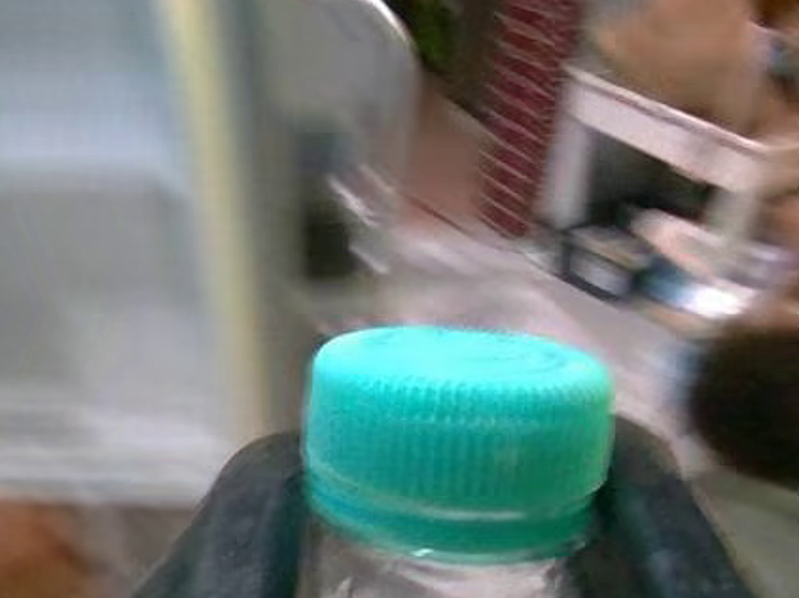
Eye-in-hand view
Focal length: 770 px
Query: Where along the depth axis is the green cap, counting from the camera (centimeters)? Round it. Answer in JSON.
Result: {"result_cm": 7}
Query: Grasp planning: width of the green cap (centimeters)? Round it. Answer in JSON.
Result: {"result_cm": 3}
